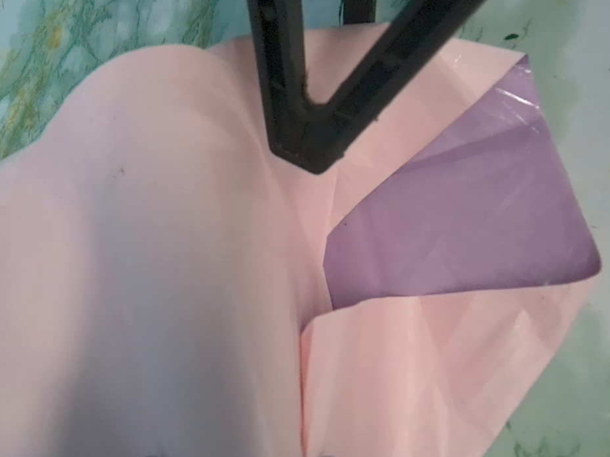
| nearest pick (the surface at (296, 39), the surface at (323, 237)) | The surface at (296, 39). |
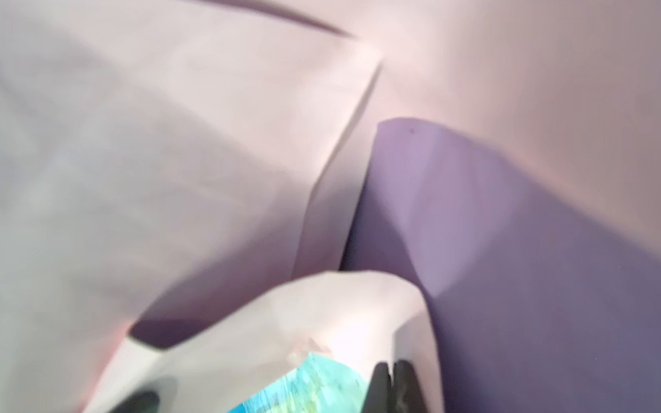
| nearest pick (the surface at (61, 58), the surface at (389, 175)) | The surface at (61, 58). |
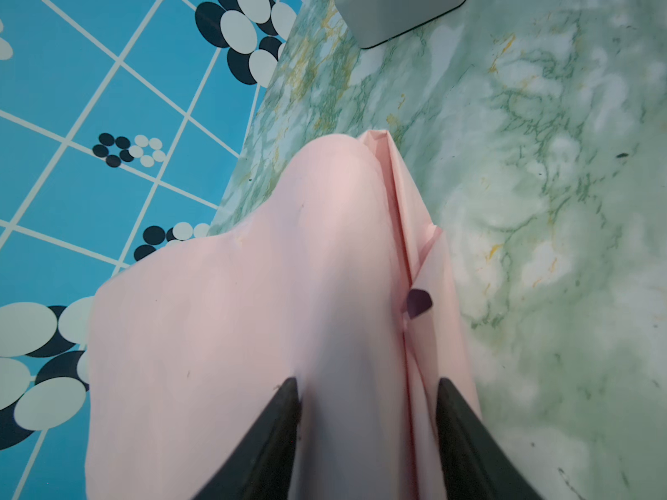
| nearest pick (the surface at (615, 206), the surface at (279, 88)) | The surface at (615, 206). |
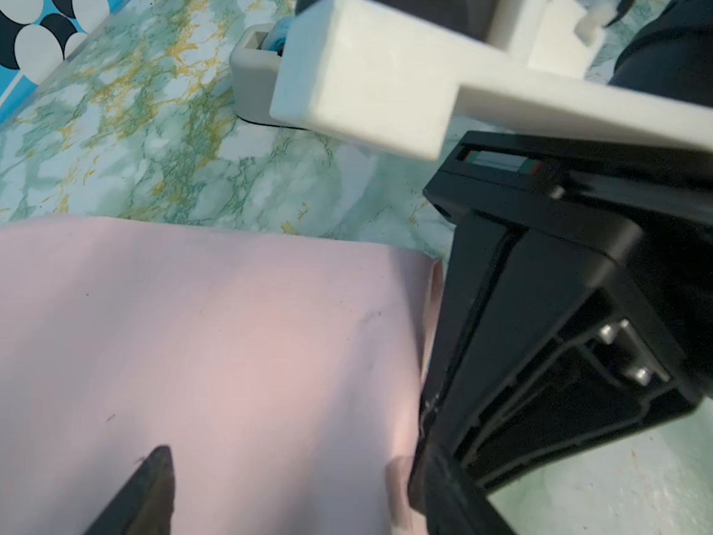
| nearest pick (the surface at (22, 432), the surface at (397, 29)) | The surface at (397, 29). |
